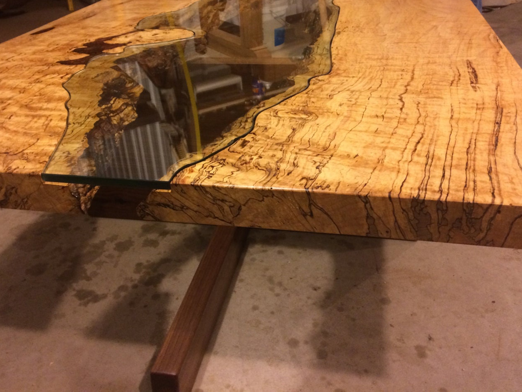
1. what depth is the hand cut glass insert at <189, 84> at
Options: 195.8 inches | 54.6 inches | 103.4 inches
54.6 inches
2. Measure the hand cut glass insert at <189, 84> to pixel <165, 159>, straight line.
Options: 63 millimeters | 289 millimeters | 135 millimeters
289 millimeters
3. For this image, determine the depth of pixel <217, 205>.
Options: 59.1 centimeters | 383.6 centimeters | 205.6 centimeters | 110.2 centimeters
110.2 centimeters
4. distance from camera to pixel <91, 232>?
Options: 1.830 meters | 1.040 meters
1.830 meters
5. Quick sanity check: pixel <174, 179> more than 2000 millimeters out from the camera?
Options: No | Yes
No
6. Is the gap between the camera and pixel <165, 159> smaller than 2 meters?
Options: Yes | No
Yes
